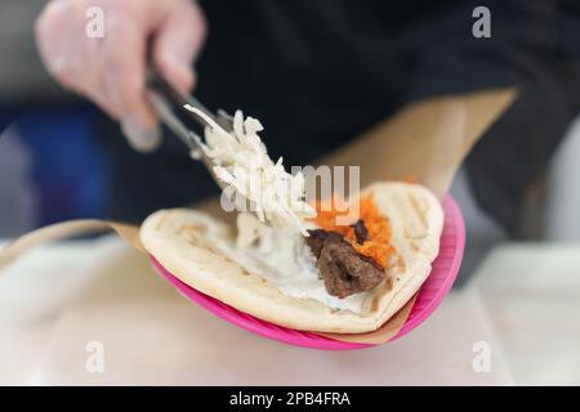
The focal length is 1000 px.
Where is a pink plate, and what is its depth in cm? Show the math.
Location: (315, 340)
Endpoints: (186, 296), (459, 265)
Apparent span = sqrt((459 - 186)^2 + (296 - 265)^2) = 275 px
Real span: about 18.4 cm
Distance = focal length * real span / apparent span = 1000 * 18.4 / 275 = 66.9 cm
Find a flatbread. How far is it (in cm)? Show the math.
Location: (282, 308)
Endpoints: (164, 267), (435, 256)
Apparent span = sqrt((435 - 164)^2 + (267 - 256)^2) = 271 px
Real span: about 18.5 cm
Distance = focal length * real span / apparent span = 1000 * 18.5 / 271 = 68.3 cm
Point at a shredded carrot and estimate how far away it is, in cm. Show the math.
Location: (370, 222)
Endpoints: (317, 202), (393, 249)
Apparent span = sqrt((393 - 317)^2 + (249 - 202)^2) = 89 px
Real span: about 6.4 cm
Distance = focal length * real span / apparent span = 1000 * 6.4 / 89 = 71.9 cm
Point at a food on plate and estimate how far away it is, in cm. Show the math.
Location: (308, 264)
Endpoints: (159, 262), (437, 251)
Apparent span = sqrt((437 - 159)^2 + (262 - 251)^2) = 278 px
Real span: about 19.3 cm
Distance = focal length * real span / apparent span = 1000 * 19.3 / 278 = 69.4 cm
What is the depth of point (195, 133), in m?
0.764
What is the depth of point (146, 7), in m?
0.825
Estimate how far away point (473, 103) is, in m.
0.863
